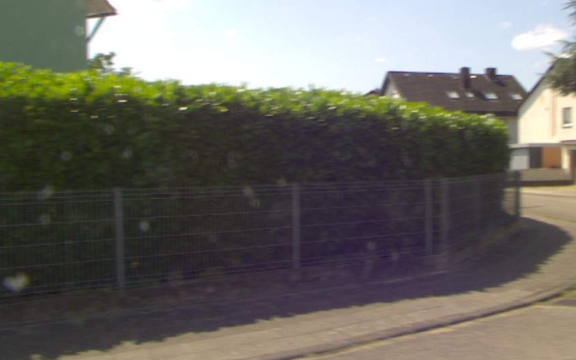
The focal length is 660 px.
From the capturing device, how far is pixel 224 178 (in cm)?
809

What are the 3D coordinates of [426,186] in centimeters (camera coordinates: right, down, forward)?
(205, 9, 966)

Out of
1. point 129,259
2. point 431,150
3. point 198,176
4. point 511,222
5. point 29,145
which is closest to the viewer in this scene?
point 29,145

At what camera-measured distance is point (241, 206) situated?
818 centimetres

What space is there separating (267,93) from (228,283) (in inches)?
102

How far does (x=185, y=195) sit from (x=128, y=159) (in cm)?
78

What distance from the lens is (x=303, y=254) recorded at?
8739 mm

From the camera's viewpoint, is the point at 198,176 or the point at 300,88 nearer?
the point at 198,176

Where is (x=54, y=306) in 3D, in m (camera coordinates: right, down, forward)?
(-2.32, 1.22, 6.91)

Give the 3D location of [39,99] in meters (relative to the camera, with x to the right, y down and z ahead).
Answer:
(-2.54, -0.79, 7.13)

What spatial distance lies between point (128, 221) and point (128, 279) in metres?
0.66

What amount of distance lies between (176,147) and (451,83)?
65038 mm

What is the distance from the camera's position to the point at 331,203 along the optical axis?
8745 mm

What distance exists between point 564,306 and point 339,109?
369 centimetres

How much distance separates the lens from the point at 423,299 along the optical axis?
300 inches

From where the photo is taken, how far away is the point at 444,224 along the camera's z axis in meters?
10.6

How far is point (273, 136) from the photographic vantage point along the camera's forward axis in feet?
27.3

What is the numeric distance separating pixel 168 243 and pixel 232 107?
1.74m

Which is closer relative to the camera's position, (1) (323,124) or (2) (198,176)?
(2) (198,176)

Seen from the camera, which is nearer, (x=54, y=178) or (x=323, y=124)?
(x=54, y=178)

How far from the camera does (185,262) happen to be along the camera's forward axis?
7871 mm

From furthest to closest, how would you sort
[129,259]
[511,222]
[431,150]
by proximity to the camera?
[511,222] > [431,150] > [129,259]

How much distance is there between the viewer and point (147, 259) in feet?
25.4
